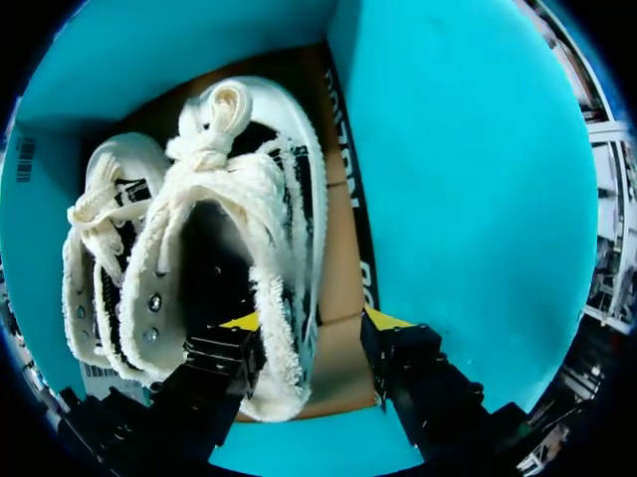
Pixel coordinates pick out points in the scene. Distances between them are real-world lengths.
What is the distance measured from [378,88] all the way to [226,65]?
15.1 centimetres

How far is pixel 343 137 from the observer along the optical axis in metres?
0.139

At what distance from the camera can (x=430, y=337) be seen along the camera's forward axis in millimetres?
72

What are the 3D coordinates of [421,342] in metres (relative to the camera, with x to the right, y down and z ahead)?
(0.042, 0.044, 0.070)

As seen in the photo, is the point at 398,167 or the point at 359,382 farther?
the point at 359,382

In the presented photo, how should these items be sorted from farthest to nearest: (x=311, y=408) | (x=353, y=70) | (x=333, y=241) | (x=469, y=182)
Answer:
1. (x=311, y=408)
2. (x=333, y=241)
3. (x=353, y=70)
4. (x=469, y=182)

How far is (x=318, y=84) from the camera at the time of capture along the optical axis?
0.465 ft

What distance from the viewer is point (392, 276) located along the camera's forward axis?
0.393 feet

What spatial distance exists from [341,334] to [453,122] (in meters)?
0.174

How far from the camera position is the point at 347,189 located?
0.154 m

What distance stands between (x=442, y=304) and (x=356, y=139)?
107 millimetres

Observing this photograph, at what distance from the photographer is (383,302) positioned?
136 millimetres

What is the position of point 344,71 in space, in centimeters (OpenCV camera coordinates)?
(1.8, -11.0, 10.9)

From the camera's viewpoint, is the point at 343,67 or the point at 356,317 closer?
the point at 343,67

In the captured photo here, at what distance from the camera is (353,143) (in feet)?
0.419

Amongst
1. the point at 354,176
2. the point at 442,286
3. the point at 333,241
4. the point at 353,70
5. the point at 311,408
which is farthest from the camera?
the point at 311,408

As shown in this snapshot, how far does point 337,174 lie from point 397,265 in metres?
0.080

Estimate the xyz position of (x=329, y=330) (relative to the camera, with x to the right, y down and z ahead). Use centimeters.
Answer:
(1.1, 8.4, 17.1)

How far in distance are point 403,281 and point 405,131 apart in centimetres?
7.9

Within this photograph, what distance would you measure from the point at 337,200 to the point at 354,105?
7.0cm

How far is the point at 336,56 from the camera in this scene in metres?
0.111

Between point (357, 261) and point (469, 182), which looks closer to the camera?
point (469, 182)

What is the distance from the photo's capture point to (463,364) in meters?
0.064
